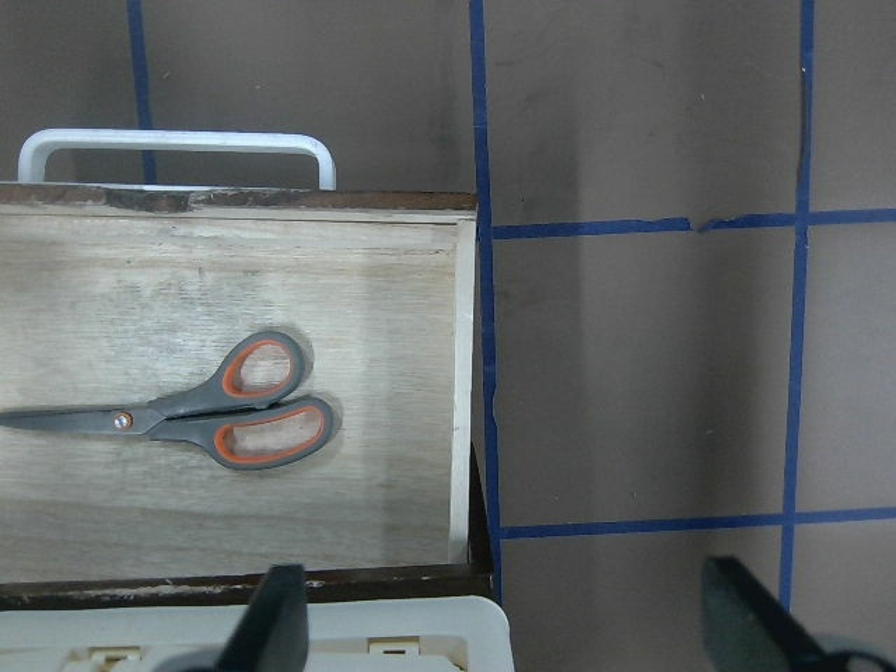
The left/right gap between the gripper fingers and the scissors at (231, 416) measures 0.139 m to the left.
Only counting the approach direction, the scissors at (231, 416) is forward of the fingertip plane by 0.209 m.
